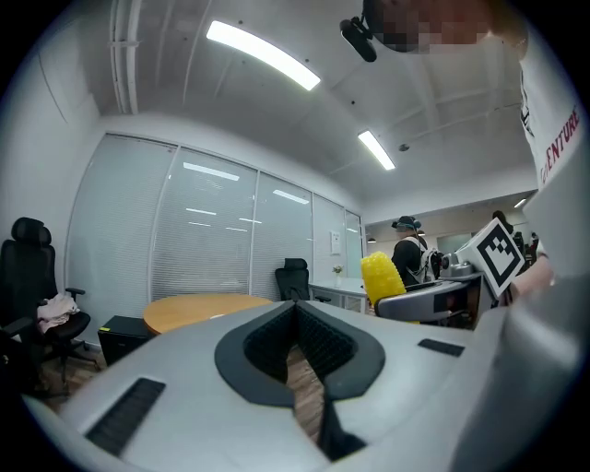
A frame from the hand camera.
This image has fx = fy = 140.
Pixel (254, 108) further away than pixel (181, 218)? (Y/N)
Y
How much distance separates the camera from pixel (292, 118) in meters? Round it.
about 2.2 m
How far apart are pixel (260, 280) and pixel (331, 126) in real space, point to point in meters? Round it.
about 3.0 m
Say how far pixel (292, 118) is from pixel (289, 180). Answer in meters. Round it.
about 1.3 m
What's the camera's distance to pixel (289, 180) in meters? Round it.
about 2.2 m
